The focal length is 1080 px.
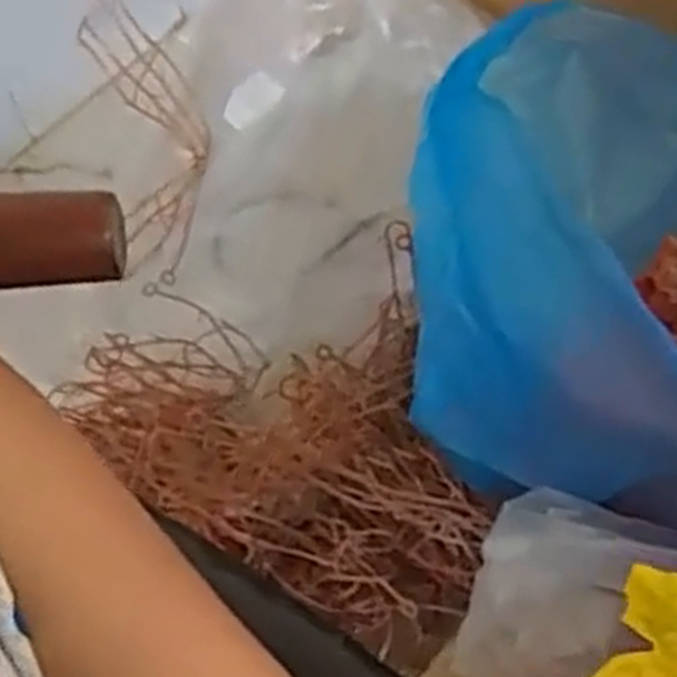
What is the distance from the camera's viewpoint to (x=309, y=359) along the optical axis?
1.154 metres

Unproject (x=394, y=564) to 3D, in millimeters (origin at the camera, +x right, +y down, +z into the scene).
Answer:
(51, 205, 976)

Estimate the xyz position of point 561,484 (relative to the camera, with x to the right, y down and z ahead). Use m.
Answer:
(0.179, 0.117, 0.854)

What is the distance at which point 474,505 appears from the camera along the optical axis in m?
0.951

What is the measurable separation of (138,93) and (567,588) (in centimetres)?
80.9

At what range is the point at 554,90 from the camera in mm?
1006

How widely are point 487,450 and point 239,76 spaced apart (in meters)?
0.668

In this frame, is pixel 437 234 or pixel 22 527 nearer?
pixel 22 527

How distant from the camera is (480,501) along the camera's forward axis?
3.144 ft

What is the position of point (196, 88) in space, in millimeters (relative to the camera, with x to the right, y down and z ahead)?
(-171, -306, 1334)

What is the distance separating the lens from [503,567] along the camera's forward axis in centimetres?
77.2

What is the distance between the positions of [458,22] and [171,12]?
0.356 m

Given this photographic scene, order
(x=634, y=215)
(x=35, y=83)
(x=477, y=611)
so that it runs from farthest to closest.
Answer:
(x=35, y=83)
(x=634, y=215)
(x=477, y=611)

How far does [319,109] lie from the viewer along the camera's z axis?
1346 mm

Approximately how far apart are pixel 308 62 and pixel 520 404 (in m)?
0.672

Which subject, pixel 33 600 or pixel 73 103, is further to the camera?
pixel 73 103

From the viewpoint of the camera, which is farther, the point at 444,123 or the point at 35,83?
the point at 35,83

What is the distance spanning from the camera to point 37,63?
126.3 centimetres

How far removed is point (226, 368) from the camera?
3.553 ft

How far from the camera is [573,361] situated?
81.4 cm

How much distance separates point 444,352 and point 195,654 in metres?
0.628

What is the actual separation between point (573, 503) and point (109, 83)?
75.2 centimetres

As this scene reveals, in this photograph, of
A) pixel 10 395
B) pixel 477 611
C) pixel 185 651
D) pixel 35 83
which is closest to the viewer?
pixel 185 651
